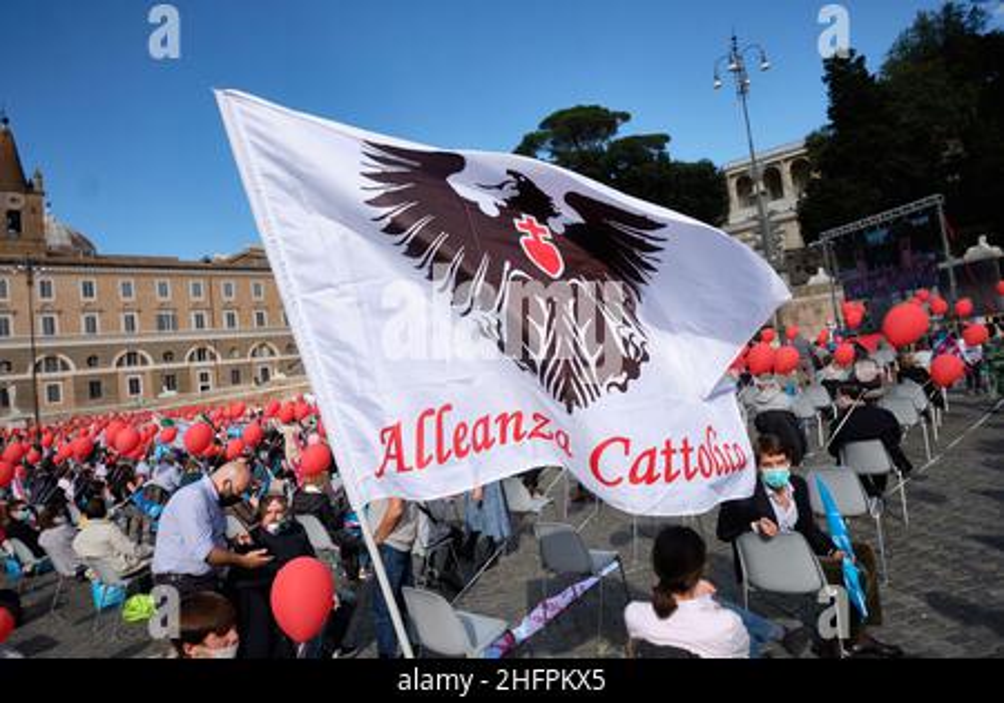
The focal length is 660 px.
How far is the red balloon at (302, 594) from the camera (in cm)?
290.0
